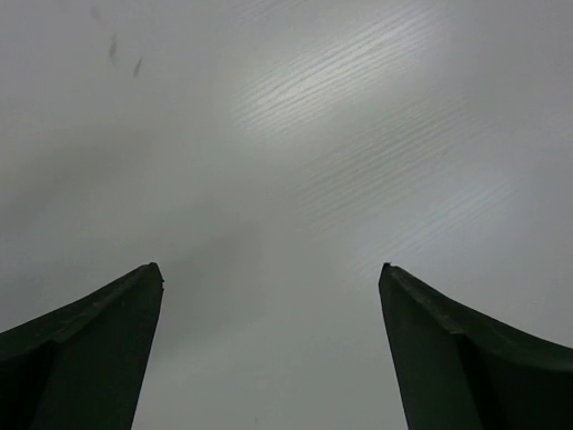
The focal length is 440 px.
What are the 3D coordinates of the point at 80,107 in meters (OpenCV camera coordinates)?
(-0.125, -0.065, 0.264)

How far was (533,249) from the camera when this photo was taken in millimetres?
348

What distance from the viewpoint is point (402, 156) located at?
0.31 meters

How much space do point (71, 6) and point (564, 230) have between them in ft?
1.28

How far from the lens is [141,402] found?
30.3cm

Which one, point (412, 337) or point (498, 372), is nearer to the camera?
point (498, 372)

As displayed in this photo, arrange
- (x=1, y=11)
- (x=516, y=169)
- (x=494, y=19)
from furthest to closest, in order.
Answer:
(x=516, y=169)
(x=494, y=19)
(x=1, y=11)

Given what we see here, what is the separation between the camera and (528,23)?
314 mm

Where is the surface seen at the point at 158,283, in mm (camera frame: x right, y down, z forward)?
(-44, 23, 148)

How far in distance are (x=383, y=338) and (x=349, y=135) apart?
15.7 centimetres

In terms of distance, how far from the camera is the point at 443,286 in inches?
13.24

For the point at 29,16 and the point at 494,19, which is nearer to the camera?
the point at 29,16

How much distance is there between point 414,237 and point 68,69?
0.26 m

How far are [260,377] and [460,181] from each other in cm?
20.7

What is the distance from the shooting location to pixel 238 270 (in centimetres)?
30.1

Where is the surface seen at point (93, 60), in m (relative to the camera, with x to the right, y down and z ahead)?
(-0.116, -0.093, 0.261)

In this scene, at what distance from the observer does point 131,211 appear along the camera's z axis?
0.28 meters

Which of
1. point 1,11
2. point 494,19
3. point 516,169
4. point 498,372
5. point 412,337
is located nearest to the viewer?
point 498,372

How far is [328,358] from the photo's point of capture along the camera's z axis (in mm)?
327

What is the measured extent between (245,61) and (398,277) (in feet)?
0.66

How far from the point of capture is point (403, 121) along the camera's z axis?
1.009 feet

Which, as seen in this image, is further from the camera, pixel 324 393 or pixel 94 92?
pixel 324 393

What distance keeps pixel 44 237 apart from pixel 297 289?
0.17 meters
